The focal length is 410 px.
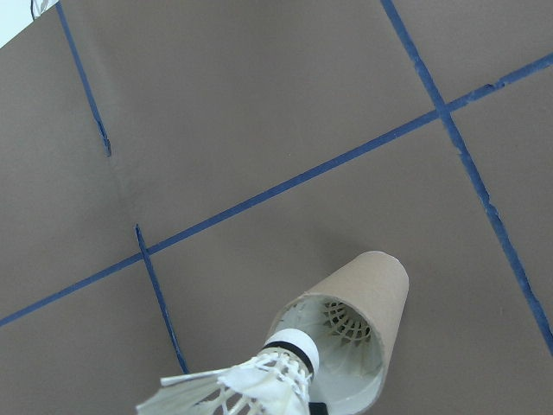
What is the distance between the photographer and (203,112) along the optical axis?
1.592 feet

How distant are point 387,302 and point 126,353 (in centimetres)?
38.6

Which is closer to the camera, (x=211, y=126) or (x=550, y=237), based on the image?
(x=550, y=237)

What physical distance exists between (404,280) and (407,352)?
0.08m

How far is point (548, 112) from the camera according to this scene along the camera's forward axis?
36.0 cm

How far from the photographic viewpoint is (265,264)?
46.0cm

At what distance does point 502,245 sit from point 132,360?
456 mm

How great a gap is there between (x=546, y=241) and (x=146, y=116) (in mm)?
459

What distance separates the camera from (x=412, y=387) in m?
0.41

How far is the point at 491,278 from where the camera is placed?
378 millimetres

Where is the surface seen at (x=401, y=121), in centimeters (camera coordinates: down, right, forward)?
(-9.3, 12.4, 40.5)

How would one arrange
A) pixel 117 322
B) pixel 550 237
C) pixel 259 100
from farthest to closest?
pixel 117 322 → pixel 259 100 → pixel 550 237

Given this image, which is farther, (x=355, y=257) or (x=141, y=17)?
(x=141, y=17)

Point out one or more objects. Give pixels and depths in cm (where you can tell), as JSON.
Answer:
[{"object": "bucket", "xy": [380, 290], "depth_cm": 30.5}, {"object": "held badminton ball", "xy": [251, 380]}]

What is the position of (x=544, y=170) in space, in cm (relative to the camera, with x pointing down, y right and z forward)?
(-3.9, 23.9, 36.2)

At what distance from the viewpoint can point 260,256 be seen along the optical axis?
46.3 centimetres

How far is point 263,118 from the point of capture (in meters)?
0.46

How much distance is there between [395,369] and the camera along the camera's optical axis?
0.41 meters
